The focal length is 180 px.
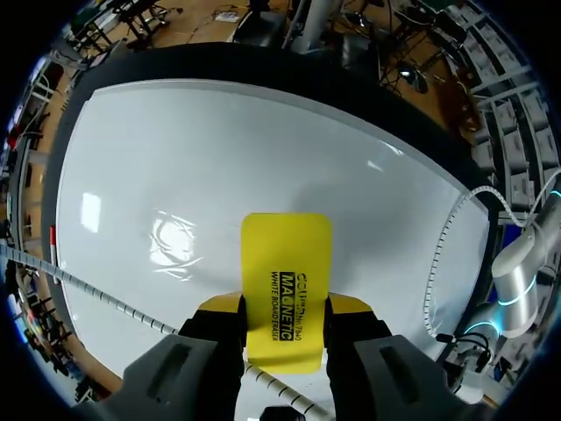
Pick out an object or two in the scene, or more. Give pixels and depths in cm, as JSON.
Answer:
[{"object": "eraser", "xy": [286, 284], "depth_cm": 8.9}]

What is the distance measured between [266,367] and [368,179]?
19.3 centimetres

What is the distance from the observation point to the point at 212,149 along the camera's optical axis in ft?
0.545

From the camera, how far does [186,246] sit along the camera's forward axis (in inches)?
6.59

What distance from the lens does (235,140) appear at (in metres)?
0.168

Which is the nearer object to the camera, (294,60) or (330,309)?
(330,309)

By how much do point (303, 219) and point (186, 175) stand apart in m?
0.137

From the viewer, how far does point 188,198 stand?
16.6 centimetres

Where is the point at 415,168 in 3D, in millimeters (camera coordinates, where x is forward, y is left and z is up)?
(189, -166, 59)

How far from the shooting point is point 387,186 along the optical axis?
0.185 m

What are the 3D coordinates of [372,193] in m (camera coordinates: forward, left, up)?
(0.184, -0.095, 0.023)

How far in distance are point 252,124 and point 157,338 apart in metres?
0.297

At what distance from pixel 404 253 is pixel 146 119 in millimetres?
358

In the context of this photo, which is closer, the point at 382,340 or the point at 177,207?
the point at 382,340

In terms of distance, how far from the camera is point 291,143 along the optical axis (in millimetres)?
173

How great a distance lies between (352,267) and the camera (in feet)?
0.607

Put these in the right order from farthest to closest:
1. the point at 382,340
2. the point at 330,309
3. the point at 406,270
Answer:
the point at 406,270 > the point at 330,309 > the point at 382,340

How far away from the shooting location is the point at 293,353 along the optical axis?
8.6 cm
